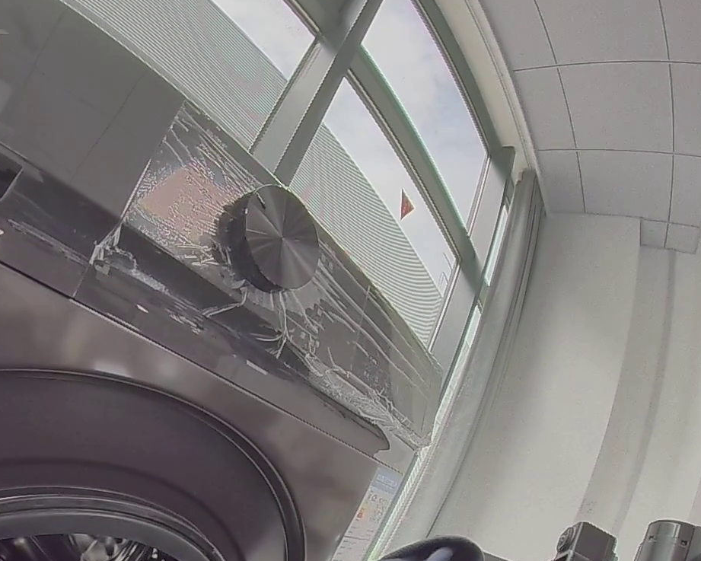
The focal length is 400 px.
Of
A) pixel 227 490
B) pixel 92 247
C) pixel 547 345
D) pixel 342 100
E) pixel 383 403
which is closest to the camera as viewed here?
pixel 92 247

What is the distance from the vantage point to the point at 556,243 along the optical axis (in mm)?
2880

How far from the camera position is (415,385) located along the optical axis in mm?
380

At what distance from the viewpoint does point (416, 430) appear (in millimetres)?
380

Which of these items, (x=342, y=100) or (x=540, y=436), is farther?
(x=540, y=436)

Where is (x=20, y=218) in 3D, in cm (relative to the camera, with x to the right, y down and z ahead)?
(-12.5, -3.3, 12.2)

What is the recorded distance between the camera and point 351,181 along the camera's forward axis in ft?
4.948

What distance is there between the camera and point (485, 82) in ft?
7.896

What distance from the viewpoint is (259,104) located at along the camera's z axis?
122.1 cm

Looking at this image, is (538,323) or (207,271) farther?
(538,323)

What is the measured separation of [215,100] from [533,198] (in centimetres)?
242.1

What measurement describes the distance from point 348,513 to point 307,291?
214mm

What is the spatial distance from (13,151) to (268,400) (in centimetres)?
19.0

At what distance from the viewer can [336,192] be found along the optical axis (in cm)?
144.9

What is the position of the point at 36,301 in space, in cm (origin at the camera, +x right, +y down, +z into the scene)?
(-12.5, 0.2, 12.8)

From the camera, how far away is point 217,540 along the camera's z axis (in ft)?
0.713

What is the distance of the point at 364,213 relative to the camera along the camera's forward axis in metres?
1.597

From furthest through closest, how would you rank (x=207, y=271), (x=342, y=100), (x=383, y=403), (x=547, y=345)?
1. (x=547, y=345)
2. (x=342, y=100)
3. (x=383, y=403)
4. (x=207, y=271)

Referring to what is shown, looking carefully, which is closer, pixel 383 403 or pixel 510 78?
pixel 383 403

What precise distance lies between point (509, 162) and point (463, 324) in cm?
127.5

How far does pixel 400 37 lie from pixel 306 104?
90.1 cm

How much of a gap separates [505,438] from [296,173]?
1.904 metres

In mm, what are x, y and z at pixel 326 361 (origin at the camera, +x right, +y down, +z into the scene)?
(-14, 53, 263)
